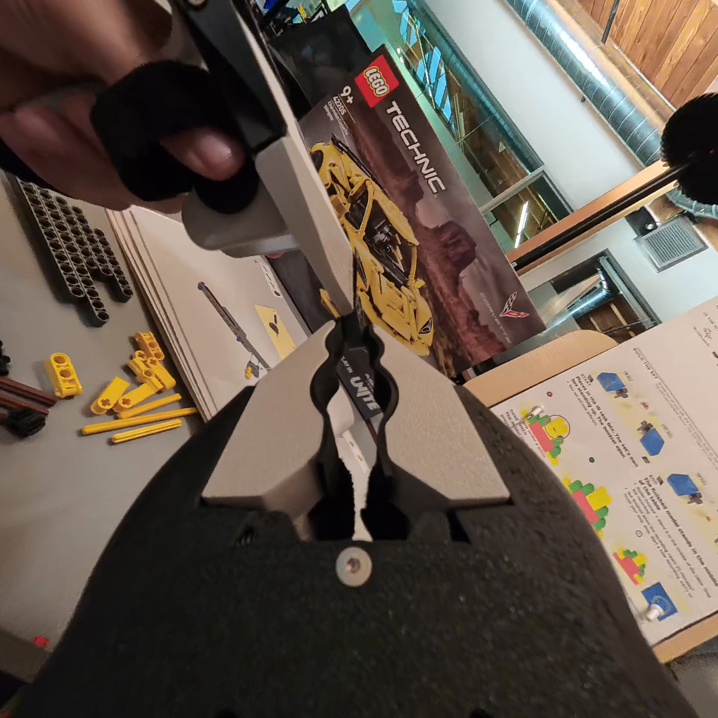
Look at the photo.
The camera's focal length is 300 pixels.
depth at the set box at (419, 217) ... 0.368m
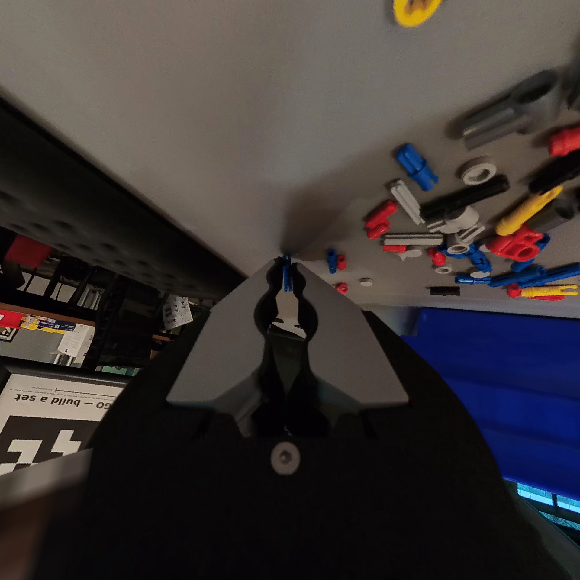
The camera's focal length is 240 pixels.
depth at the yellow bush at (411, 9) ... 0.043m
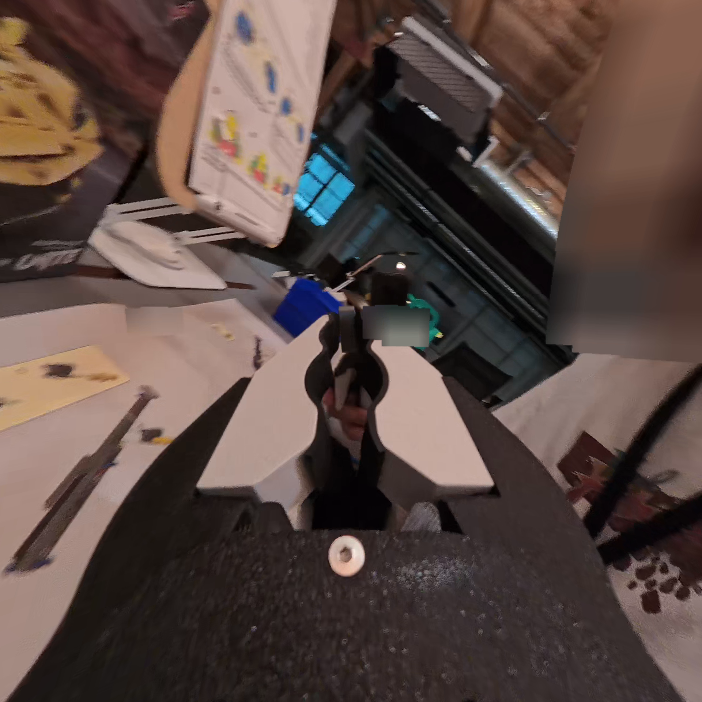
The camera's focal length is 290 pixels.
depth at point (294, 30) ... 0.410m
